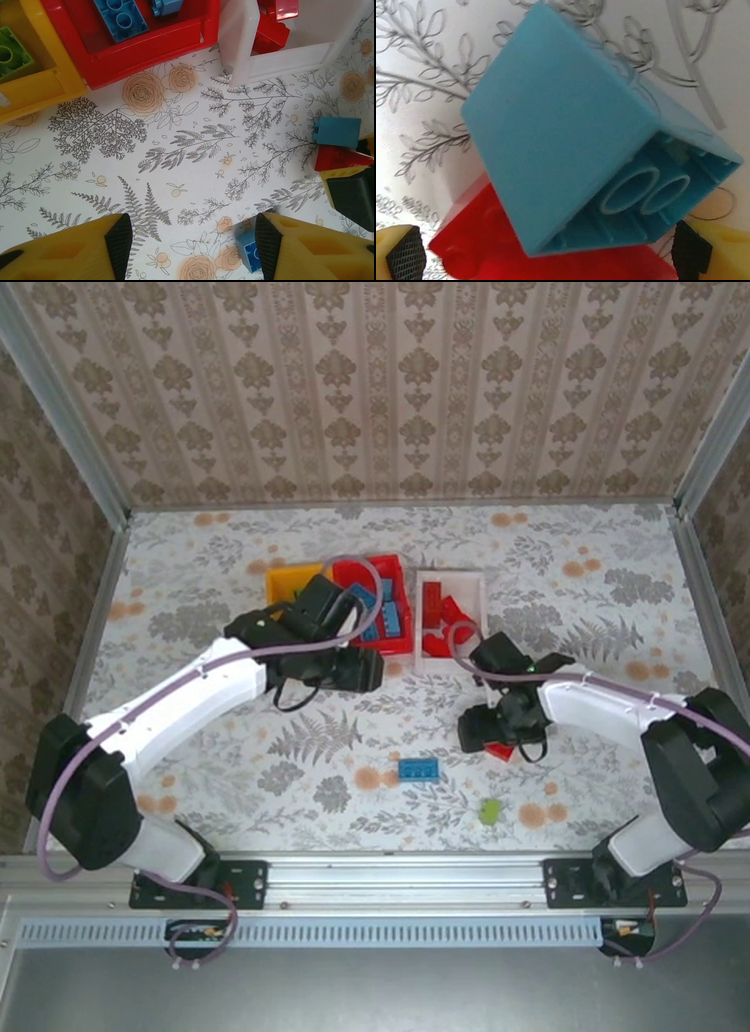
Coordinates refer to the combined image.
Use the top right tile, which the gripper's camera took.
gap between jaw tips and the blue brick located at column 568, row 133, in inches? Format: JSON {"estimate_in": 1.7}
